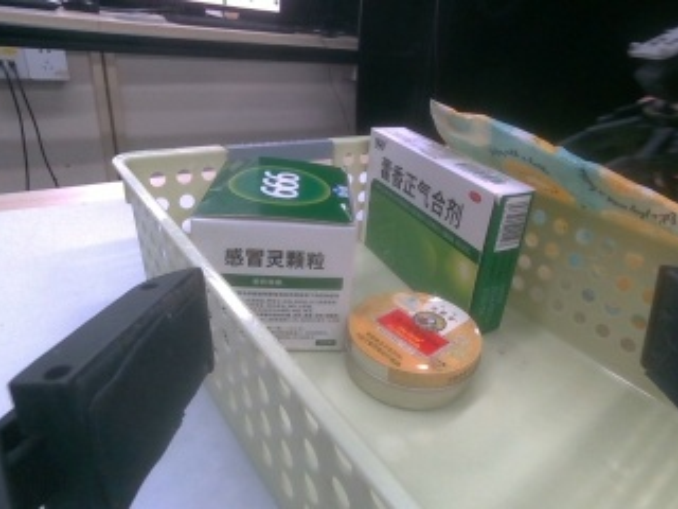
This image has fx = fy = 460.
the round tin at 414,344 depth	226 millimeters
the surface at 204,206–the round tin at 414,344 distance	120 millimeters
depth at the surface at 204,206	223 millimeters
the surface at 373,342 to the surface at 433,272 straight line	83 millimeters
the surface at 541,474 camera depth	191 millimeters
